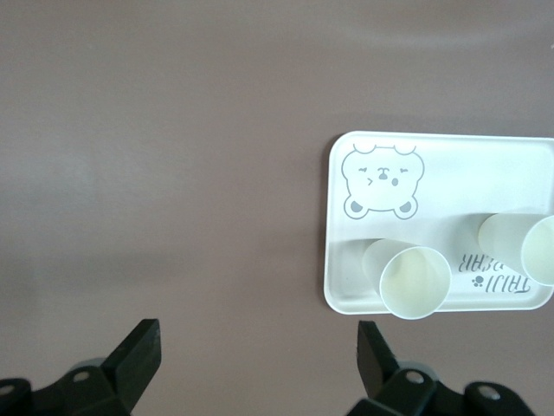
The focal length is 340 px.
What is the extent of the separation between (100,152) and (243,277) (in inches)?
8.55

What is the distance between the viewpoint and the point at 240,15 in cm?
36.8

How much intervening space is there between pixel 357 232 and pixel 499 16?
305mm

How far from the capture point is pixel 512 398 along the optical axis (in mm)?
93

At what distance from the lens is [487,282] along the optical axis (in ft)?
1.44

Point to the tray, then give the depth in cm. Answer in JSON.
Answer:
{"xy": [459, 174], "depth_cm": 41.3}

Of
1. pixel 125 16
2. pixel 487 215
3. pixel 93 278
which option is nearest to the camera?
pixel 125 16

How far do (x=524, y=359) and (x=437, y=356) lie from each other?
0.413ft

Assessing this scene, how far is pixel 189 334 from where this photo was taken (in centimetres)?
41.0

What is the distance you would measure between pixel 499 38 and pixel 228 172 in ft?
1.18

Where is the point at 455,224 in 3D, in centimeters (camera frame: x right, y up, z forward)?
(22.3, -1.7, 42.2)

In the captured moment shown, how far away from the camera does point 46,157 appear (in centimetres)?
36.9

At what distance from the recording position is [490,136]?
401mm

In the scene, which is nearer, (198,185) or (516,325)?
(198,185)

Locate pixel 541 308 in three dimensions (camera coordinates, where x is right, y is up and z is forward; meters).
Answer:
(0.354, -0.130, 0.450)

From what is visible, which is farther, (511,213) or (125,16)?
(511,213)

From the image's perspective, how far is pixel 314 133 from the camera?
1.287 ft

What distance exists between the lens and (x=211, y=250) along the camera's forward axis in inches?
15.71
